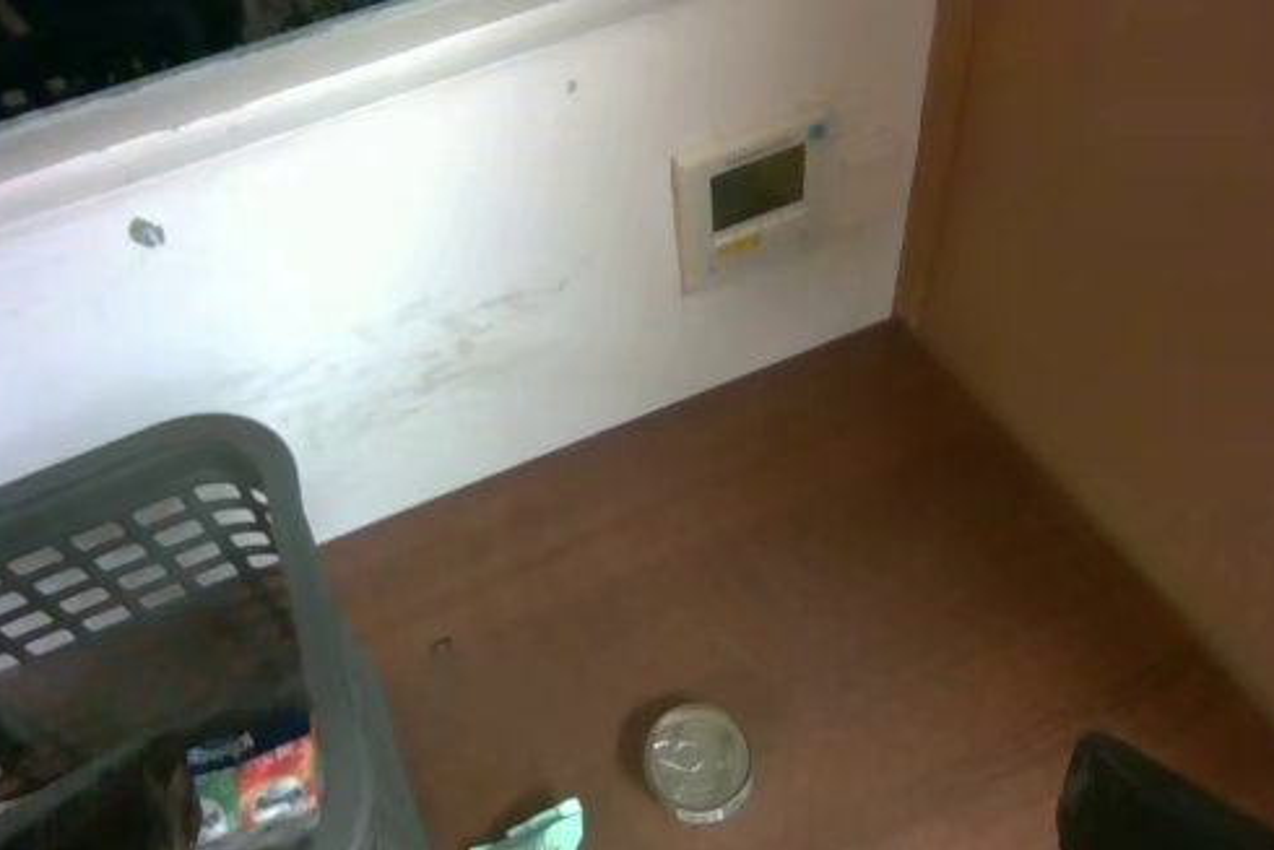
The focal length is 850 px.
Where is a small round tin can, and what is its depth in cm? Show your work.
Pixel: (698, 757)
Edge pixels: (698, 705), (698, 822)
Apparent span = 822 - 705 = 117 px
Actual span ~ 7.7 cm
Distance = focal length * actual span / apparent span = 850 * 7.7 / 117 = 55.9 cm
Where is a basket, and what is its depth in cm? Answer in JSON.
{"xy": [113, 601], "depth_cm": 53.0}
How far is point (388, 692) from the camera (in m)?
0.667
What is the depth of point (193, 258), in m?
0.524
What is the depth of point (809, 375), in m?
0.824
